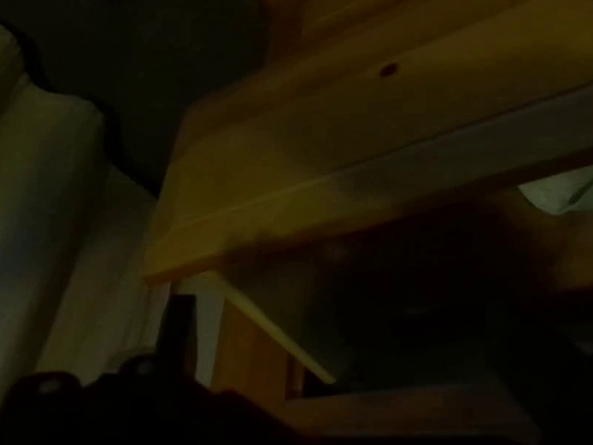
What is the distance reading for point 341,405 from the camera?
396mm

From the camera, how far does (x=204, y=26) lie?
95.4cm

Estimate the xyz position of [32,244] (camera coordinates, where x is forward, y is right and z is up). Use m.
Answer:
(0.814, -0.417, -0.035)

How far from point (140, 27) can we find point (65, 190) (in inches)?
12.67

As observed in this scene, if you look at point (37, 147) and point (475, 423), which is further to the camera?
point (37, 147)

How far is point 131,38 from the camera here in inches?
38.14

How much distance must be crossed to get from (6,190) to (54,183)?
0.289 feet

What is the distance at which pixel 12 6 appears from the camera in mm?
916

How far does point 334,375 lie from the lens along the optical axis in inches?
17.44

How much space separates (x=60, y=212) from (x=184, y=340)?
850 millimetres

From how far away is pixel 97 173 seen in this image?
105.5 centimetres

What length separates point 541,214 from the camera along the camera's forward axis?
408 millimetres

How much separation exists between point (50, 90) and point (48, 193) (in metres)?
0.288

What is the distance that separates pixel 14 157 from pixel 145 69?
303 millimetres

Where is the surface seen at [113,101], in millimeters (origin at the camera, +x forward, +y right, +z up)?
(1079, -374, 247)

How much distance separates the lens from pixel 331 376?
439mm

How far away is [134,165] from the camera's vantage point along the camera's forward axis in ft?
4.000

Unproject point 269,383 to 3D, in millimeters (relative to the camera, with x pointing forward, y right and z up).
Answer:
(428, -22, -129)

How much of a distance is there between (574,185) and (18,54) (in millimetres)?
941
